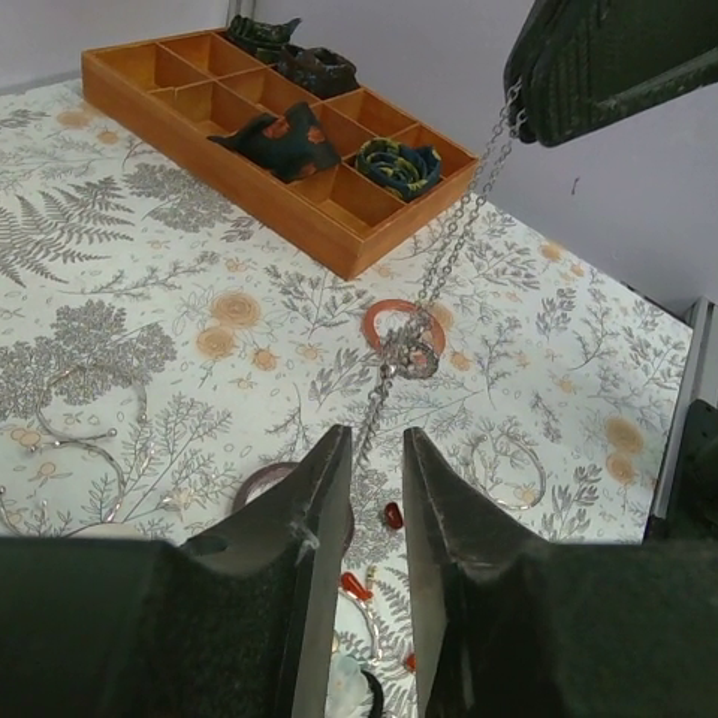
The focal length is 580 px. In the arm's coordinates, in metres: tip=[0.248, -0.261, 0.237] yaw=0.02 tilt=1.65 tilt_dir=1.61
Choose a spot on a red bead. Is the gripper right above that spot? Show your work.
Red bead: at (391, 512)
Going straight down, the gripper lands at: (368, 439)
Gap right in the picture ≈ 0.080 m
Gap up in the picture ≈ 0.113 m (as if seen from straight overhead; perspective puts the point's pixel below the landing spot)
Picture right, in the arm's axes = (cos(yaw), sin(yaw)) = (cos(0.02), sin(0.02)) = (1.000, 0.020)
Picture up, in the arm's axes = (-sin(yaw), cos(yaw)) = (-0.020, 1.000)
Move = gap right * picture right + gap up * picture up = 0.080 * (1.000, 0.020) + 0.113 * (-0.020, 1.000) = (0.078, 0.115) m
Target = tip + move = (0.248, -0.261) + (0.078, 0.115) = (0.326, -0.146) m
Distance to move = sqrt(0.078^2 + 0.115^2) = 0.139 m
Lined up (within 0.02 m)? 0.139 >= 0.02, so no
